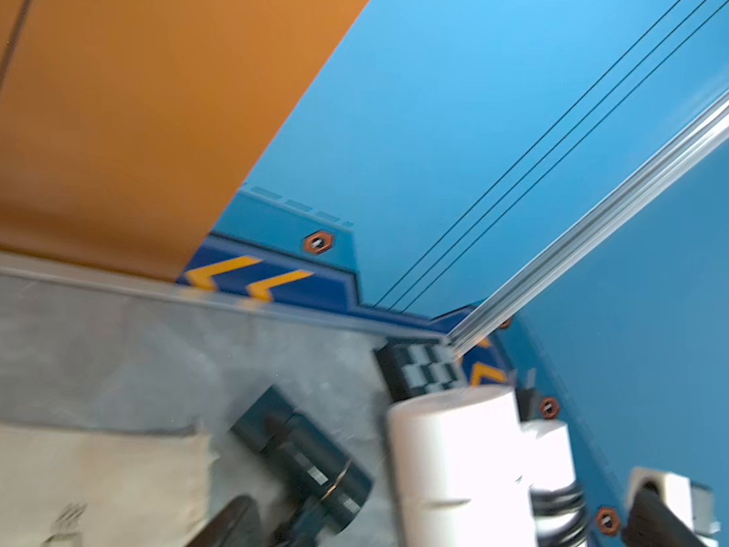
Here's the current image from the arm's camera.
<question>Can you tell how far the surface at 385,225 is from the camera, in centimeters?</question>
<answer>About 65.5 centimeters.</answer>
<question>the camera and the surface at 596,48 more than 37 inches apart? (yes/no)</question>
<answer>No.</answer>
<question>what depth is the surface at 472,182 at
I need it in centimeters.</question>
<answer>About 63.7 centimeters.</answer>
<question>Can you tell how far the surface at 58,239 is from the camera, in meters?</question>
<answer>About 0.529 meters.</answer>
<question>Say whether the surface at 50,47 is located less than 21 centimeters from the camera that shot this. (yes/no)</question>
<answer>No.</answer>
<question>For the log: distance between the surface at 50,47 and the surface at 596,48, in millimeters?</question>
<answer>About 551 millimeters.</answer>
